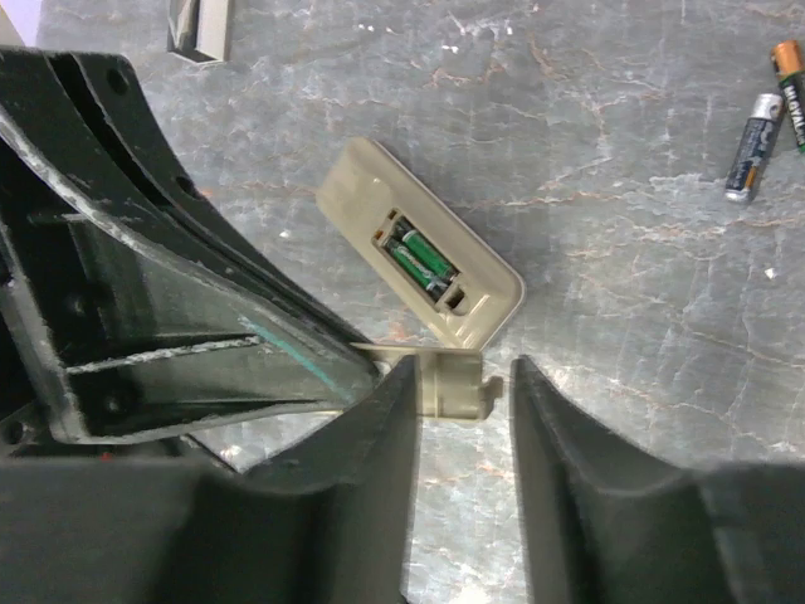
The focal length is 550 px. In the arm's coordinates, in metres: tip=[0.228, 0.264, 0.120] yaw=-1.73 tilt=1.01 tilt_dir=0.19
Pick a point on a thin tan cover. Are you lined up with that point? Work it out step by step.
Thin tan cover: at (450, 384)
Going straight down, the gripper lands at: (467, 364)
Error right in the image ≈ -0.005 m
Error up in the image ≈ -0.006 m
Image right, in the arm's axes = (cos(yaw), sin(yaw)) = (cos(-1.73), sin(-1.73)) = (-0.159, -0.987)
Image up, in the arm's axes = (-sin(yaw), cos(yaw)) = (0.987, -0.159)
Move = error right × image right + error up × image up = -0.005 × (-0.159, -0.987) + (-0.006) × (0.987, -0.159) = (-0.005, 0.006) m
New position = tip + move = (0.228, 0.264) + (-0.005, 0.006) = (0.223, 0.270) m
Length of the move = √((-0.005)² + 0.006²) = 0.008 m
Lined up (within 0.02 m)? 0.008 < 0.02, so yes
